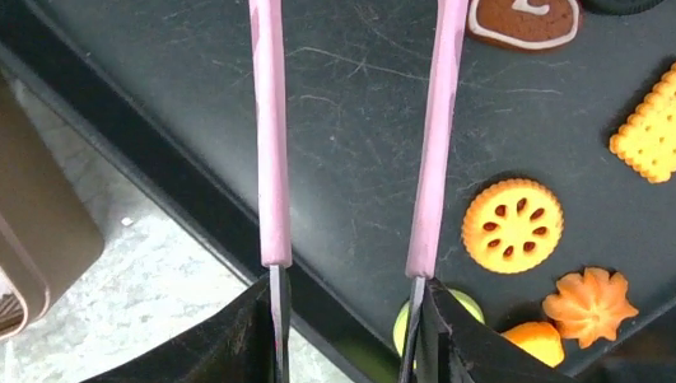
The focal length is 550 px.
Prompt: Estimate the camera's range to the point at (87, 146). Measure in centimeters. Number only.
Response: 24.6

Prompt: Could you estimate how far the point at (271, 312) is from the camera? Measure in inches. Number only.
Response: 5.0

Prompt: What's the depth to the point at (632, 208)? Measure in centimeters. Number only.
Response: 24.9

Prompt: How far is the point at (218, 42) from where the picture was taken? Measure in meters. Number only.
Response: 0.230

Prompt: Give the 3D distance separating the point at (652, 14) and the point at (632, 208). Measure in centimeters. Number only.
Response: 8.6

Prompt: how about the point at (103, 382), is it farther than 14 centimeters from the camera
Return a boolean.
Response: false

